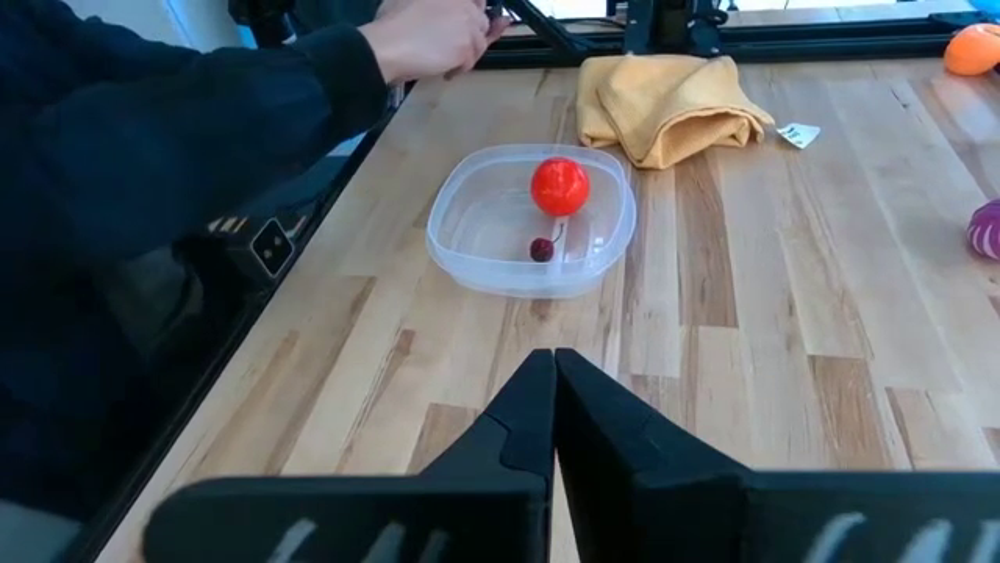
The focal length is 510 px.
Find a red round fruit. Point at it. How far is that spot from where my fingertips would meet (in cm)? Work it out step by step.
Where the fingertips would meet: pixel (557, 369), depth ≈ 10.9 cm
Red round fruit: pixel (560, 182), depth ≈ 45.6 cm
Forward = object depth - fingertip depth = 45.6 - 10.9 = 34.7 cm
Right of the fingertips ≈ 3.6 cm
Down from the fingertips ≈ -10.8 cm
Distance = sqrt(forward^2 + right^2 + down^2) = sqrt(34.7^2 + 3.6^2 + (-10.8)^2) = 36.5 cm
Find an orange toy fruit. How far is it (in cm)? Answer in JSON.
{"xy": [974, 47], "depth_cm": 58.7}
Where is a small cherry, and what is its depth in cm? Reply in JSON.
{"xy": [542, 247], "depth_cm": 45.1}
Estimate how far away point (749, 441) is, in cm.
32.9
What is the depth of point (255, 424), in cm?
37.7
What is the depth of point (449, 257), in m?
0.434
